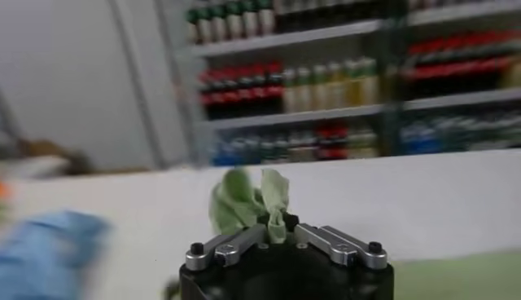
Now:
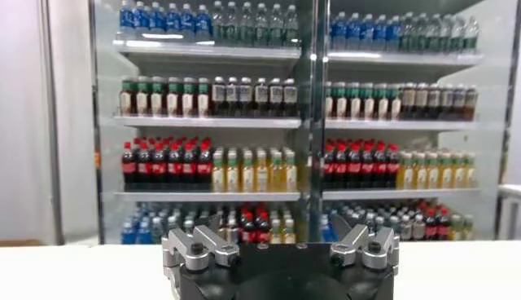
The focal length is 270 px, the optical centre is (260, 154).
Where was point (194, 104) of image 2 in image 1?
[259, 22]
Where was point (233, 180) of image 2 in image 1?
[306, 99]
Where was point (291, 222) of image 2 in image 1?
[370, 136]
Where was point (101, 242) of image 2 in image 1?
[196, 166]
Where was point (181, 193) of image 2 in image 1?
[257, 117]
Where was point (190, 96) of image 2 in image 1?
[251, 14]
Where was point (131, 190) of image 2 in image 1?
[212, 119]
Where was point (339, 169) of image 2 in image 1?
[425, 74]
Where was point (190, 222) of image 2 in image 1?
[269, 143]
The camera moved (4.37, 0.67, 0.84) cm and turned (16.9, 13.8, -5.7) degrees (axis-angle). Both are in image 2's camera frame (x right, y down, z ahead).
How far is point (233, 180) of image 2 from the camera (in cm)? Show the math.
In image 1: (306, 99)
Lens distortion: small
Without the rotation = (306, 99) rotated by (-16.9, -13.8, 5.7) degrees = (241, 181)
Shift in x = 241 - 233 = 8 px, too small to triangulate
Depth ≈ 132.2 cm
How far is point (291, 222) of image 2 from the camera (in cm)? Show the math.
In image 1: (370, 136)
Lens distortion: small
Without the rotation = (370, 136) rotated by (-16.9, -13.8, 5.7) degrees = (299, 223)
Shift in x = 299 - 291 = 8 px, too small to triangulate
Depth ≈ 136.5 cm
